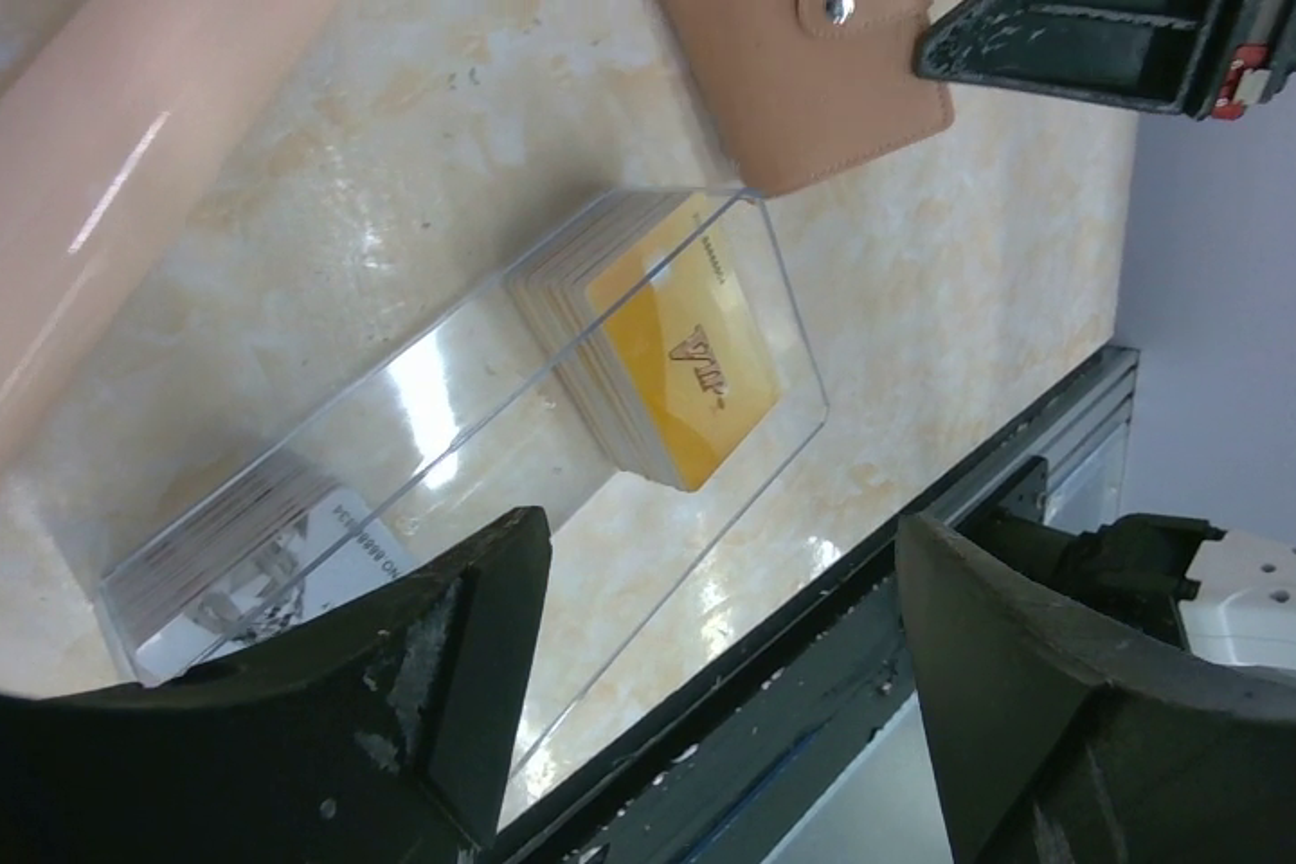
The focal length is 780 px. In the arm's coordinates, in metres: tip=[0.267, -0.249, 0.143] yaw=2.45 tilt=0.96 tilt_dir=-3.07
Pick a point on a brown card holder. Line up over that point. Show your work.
Brown card holder: pixel (818, 99)
Where the gripper would land: (411, 416)
Error right in the picture ≈ 0.129 m
Error up in the picture ≈ 0.098 m
Picture right, in the arm's axes = (cos(yaw), sin(yaw)) = (cos(2.45), sin(2.45)) = (-0.770, 0.638)
Picture up, in the arm's axes = (-sin(yaw), cos(yaw)) = (-0.638, -0.770)
Move = error right · picture right + error up · picture up = 0.129 · (-0.770, 0.638) + 0.098 · (-0.638, -0.770) = (-0.162, 0.007) m
New position = tip + move = (0.267, -0.249) + (-0.162, 0.007) = (0.105, -0.242) m
Length of the move = √((-0.162)² + 0.007²) = 0.162 m
Lined up to begin with (within 0.02 m)? 0.162 ≥ 0.02, so no
